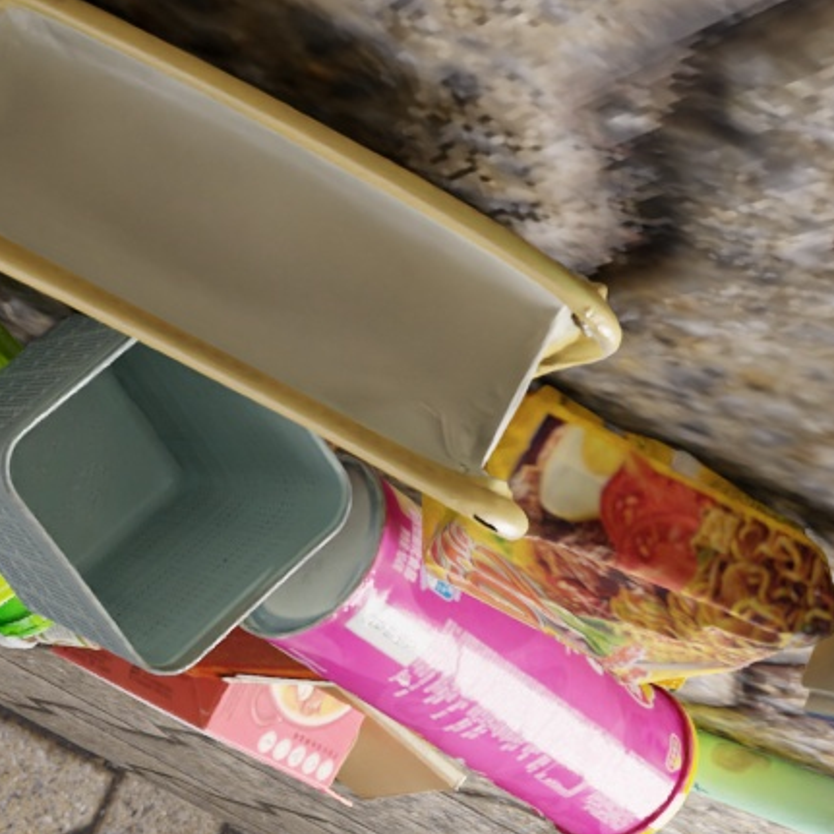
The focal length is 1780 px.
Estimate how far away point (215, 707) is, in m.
0.835
